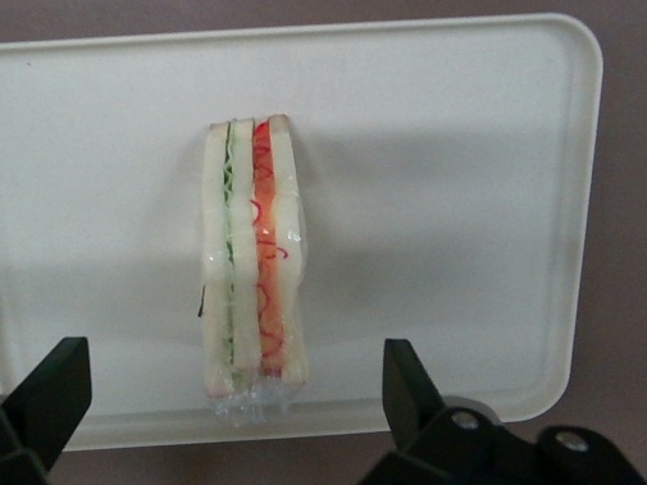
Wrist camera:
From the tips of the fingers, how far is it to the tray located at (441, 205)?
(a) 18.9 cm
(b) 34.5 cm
a
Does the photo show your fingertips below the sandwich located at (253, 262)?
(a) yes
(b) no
a
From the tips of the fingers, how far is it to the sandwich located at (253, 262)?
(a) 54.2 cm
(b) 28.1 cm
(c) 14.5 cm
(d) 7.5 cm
d
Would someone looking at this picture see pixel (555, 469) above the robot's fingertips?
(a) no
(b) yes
a
